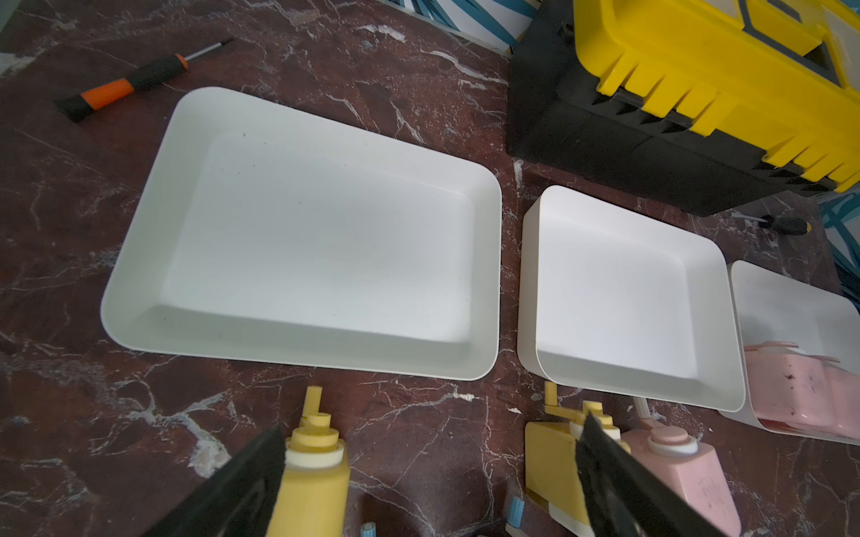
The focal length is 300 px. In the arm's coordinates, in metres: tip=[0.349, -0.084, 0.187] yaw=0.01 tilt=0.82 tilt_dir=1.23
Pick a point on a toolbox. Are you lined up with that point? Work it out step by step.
Toolbox: at (694, 103)
Spot straight below the gripper: (358, 393)
Offset right in the picture ≈ 0.235 m
Offset up in the picture ≈ 0.209 m
Picture right, in the arm's axes = (cos(yaw), sin(yaw)) = (cos(0.01), sin(0.01)) = (1.000, 0.010)
Picture up, in the arm's axes = (-sin(yaw), cos(yaw)) = (-0.010, 1.000)
Move = offset right × picture right + offset up × picture up = 0.235 × (1.000, 0.010) + 0.209 × (-0.010, 1.000) = (0.233, 0.211) m
Goal = tip + move = (0.349, -0.084) + (0.233, 0.211) = (0.582, 0.127) m
Distance to move = √(0.233² + 0.211²) = 0.314 m
Lined up (within 0.02 m)? 0.314 ≥ 0.02, so no
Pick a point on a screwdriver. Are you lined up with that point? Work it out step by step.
Screwdriver: at (168, 66)
Spot straight below the gripper: (358, 393)
Offset right in the picture ≈ -0.175 m
Offset up in the picture ≈ 0.250 m
Picture right, in the arm's axes = (cos(yaw), sin(yaw)) = (cos(0.01), sin(0.01)) = (1.000, 0.010)
Picture up, in the arm's axes = (-sin(yaw), cos(yaw)) = (-0.010, 1.000)
Move = offset right × picture right + offset up × picture up = -0.175 × (1.000, 0.010) + 0.250 × (-0.010, 1.000) = (-0.177, 0.248) m
Goal = tip + move = (0.349, -0.084) + (-0.177, 0.248) = (0.172, 0.164) m
Distance to move = √((-0.177)² + 0.248²) = 0.305 m
Lined up (within 0.02 m)? 0.305 ≥ 0.02, so no
